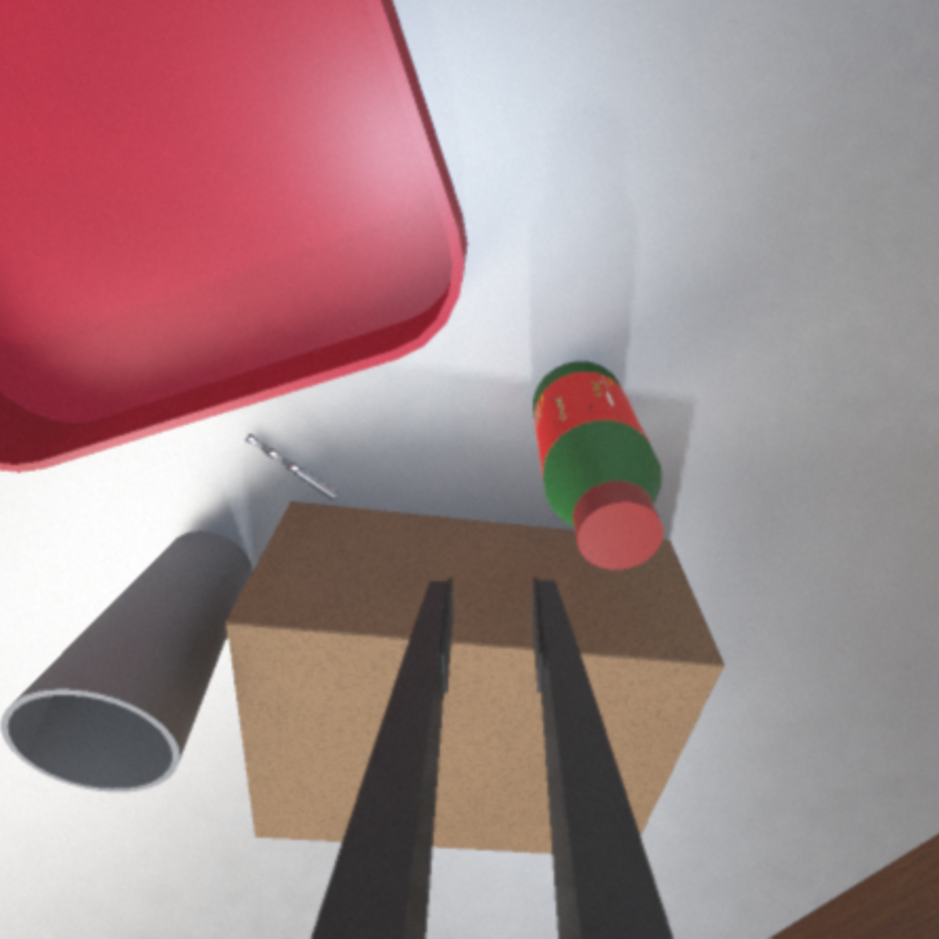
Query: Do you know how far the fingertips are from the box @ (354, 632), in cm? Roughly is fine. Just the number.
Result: 15
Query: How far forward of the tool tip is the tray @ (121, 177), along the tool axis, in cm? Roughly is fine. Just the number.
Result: 17
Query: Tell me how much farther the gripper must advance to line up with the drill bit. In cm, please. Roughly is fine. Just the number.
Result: 17
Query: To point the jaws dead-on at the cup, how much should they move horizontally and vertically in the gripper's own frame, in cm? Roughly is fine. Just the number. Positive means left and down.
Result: 15, 12
